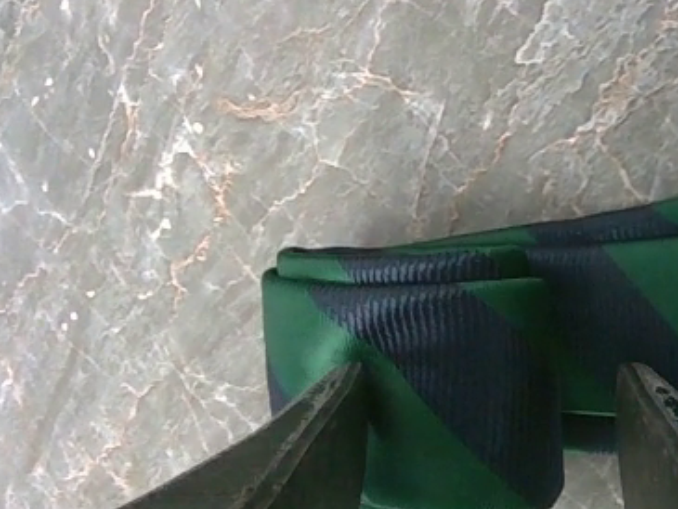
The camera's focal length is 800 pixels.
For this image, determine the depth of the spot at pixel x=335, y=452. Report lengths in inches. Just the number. 4.6
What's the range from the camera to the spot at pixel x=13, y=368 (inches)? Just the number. 12.6
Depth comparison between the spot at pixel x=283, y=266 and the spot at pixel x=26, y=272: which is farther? spot at pixel x=26, y=272
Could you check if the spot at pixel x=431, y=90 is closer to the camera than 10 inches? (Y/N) Y
